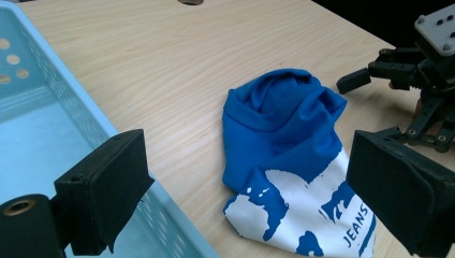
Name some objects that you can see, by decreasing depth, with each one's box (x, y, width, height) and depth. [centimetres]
light blue plastic basket: [0, 1, 218, 256]; 21.9 cm
blue cloth: [222, 69, 154, 188]; 17.8 cm

